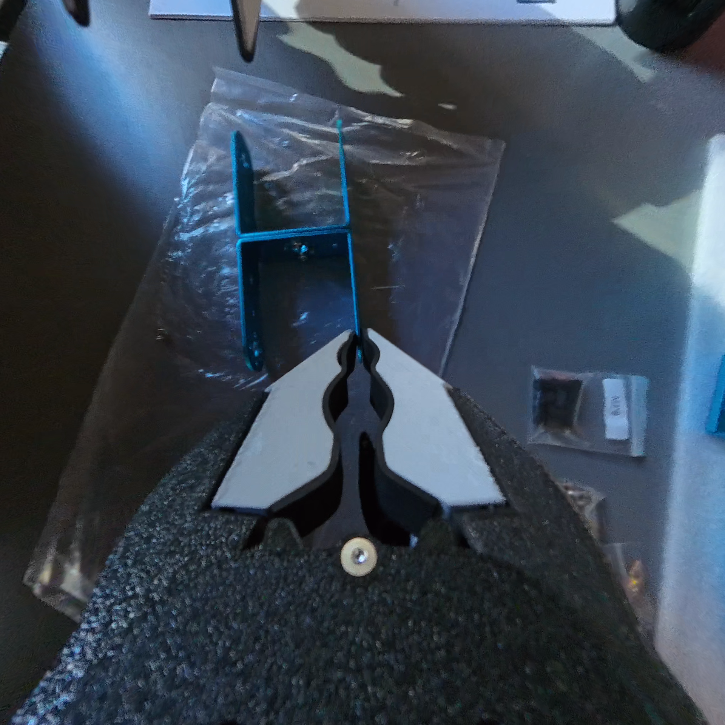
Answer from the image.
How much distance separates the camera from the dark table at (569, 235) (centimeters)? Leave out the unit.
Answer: 17
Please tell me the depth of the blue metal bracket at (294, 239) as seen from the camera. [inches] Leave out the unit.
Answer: 6
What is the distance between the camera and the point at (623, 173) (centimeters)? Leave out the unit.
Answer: 17
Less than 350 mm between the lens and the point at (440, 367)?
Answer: Yep.
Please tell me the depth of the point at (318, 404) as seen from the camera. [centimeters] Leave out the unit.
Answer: 9
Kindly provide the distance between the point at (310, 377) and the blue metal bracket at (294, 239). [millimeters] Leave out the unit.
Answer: 84
